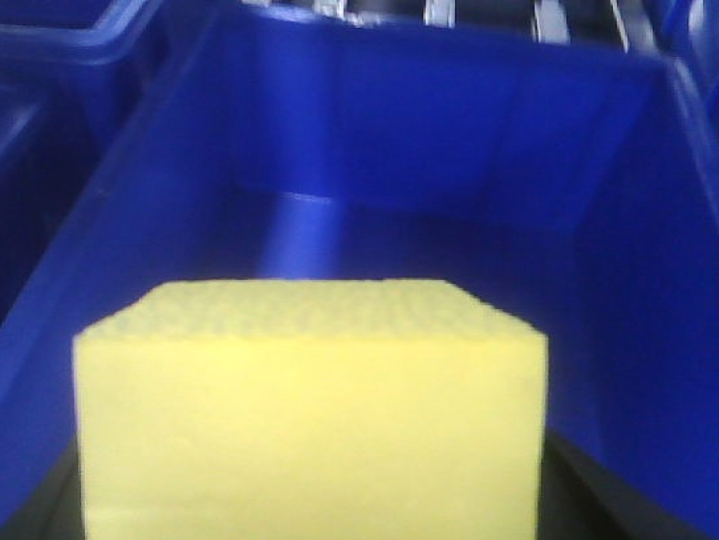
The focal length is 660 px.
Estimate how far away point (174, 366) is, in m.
0.08
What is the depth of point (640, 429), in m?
0.40
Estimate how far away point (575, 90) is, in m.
0.48
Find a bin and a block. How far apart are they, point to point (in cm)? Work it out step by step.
Bin: at (445, 147), depth ≈ 52.7 cm
Block: at (312, 453), depth ≈ 8.0 cm
Difference across the image ≈ 17.5 cm
Depth difference = 52.7 − 8.0 = 44.7 cm
Total distance = √(difference across the image² + depth difference²) = √(17.5² + 44.7²) = 48.0 cm
